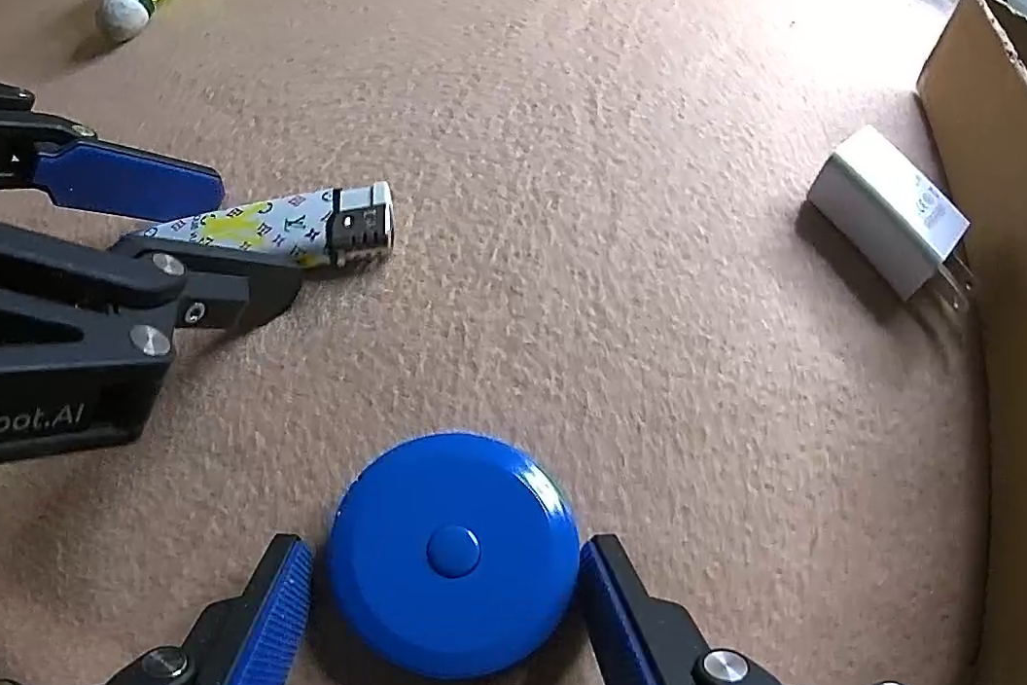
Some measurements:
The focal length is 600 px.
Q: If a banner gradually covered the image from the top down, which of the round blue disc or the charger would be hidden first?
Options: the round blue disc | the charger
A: the charger
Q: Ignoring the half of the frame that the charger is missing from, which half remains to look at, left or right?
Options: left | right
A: right
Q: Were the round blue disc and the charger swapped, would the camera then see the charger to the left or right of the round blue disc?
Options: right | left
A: left
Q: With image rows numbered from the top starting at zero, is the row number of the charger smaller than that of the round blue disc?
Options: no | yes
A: yes
